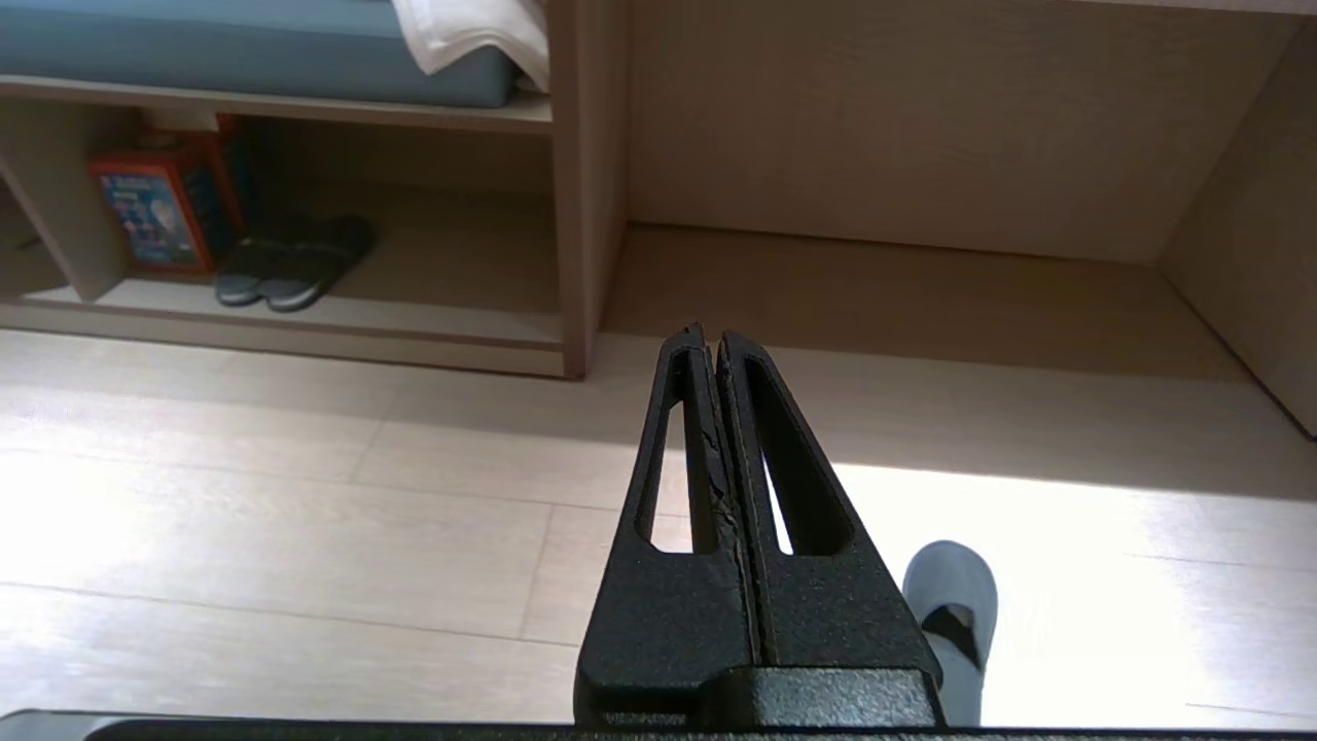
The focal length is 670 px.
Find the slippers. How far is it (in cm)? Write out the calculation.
Position in the image: (951, 598)
Endpoints: (933, 543), (983, 684)
Size in the image = sqrt((983 - 933)**2 + (684 - 543)**2) = 150 px
Physical size ~ 17.2 cm
Distance = focal length * physical size / size in the image = 670 * 17.2 / 150 = 76.8 cm
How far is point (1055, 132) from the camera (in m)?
1.277
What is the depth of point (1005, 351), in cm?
119.7
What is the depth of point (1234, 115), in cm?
122.4
